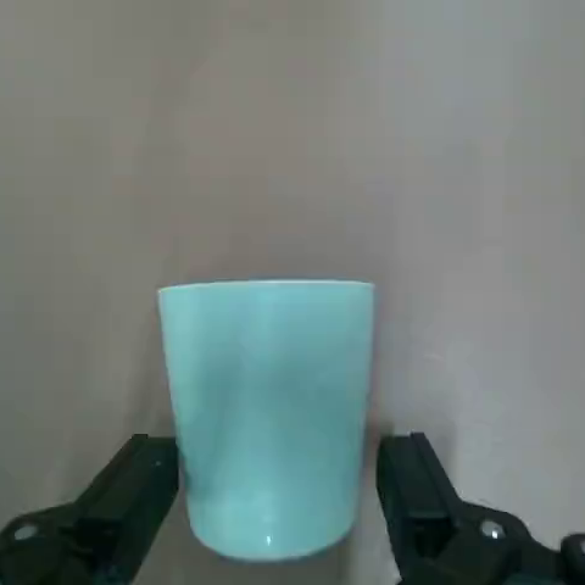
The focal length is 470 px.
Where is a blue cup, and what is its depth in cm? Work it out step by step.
Location: (267, 356)
Edges: (266, 280), (266, 560)
Apparent size = 560 − 280 = 280 px
Physical size ≈ 8.1 cm
Depth = focal length × physical size / apparent size = 470 × 8.1 / 280 = 13.6 cm
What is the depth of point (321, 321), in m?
0.136
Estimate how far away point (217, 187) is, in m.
0.215
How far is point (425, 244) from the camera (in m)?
0.204
